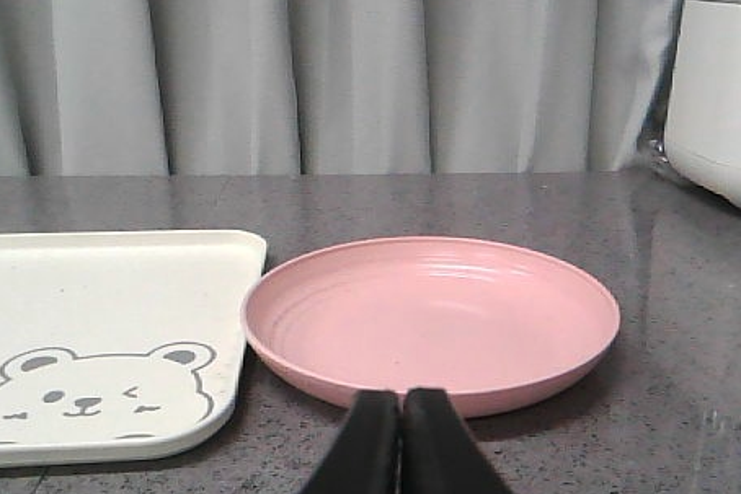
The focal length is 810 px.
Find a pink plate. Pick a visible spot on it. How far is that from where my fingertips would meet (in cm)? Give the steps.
Where the fingertips would meet: pixel (403, 448), depth ≈ 12.0 cm
Pink plate: pixel (431, 320), depth ≈ 46.1 cm
Ahead = object depth - fingertip depth = 46.1 - 12.0 = 34.1 cm
Right of the fingertips ≈ 1.6 cm
Down from the fingertips ≈ 1.2 cm
Distance = sqrt(ahead^2 + right^2 + down^2) = sqrt(34.1^2 + 1.6^2 + 1.2^2) = 34.2 cm
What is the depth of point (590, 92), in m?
0.787
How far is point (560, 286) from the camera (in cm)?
47.0
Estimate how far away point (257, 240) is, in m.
0.559
